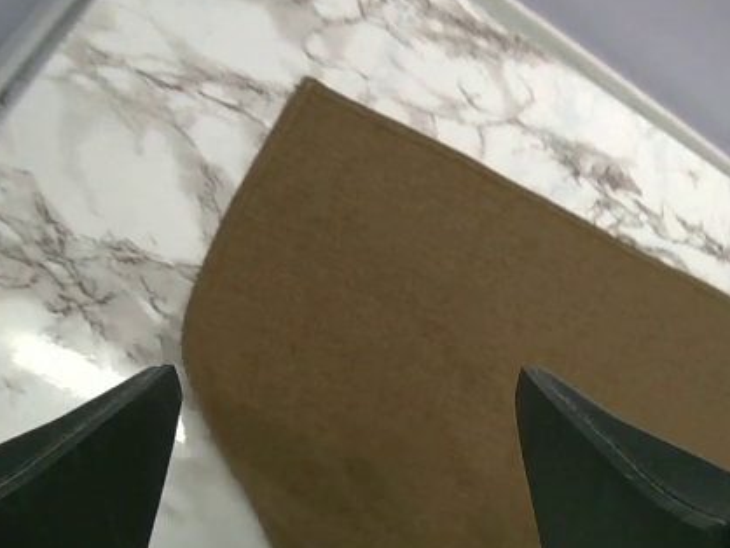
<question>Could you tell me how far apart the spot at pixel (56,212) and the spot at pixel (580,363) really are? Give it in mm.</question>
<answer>382</answer>
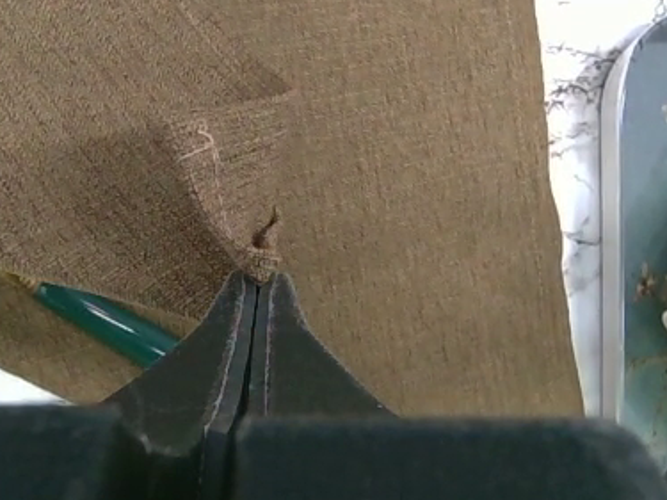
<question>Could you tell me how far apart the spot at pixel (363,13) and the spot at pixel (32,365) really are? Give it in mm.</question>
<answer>168</answer>
